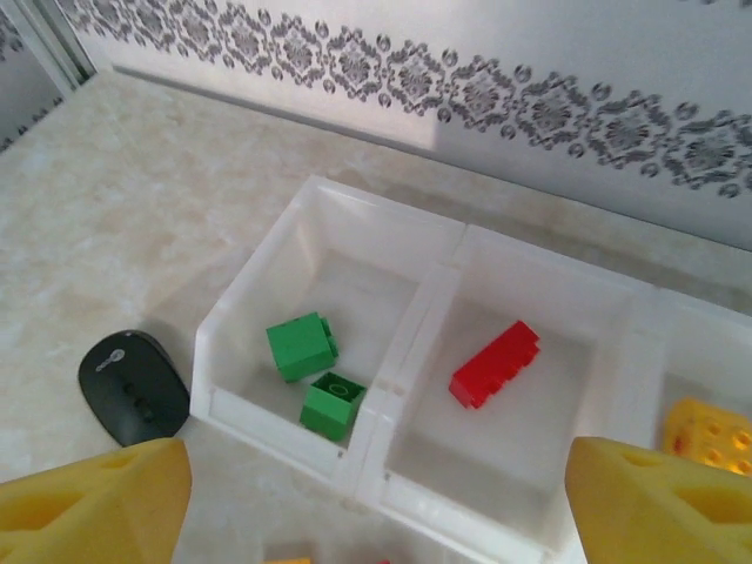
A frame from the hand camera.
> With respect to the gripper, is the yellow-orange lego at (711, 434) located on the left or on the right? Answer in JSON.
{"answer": "right"}
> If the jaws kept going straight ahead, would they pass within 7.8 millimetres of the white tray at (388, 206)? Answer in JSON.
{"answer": false}
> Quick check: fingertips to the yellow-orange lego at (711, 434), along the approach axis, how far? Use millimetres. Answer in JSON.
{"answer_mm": 133}
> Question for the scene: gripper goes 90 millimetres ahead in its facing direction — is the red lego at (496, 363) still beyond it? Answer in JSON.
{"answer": true}
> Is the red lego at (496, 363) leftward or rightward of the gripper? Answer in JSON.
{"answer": "right"}
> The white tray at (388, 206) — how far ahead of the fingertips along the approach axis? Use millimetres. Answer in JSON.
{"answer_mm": 245}
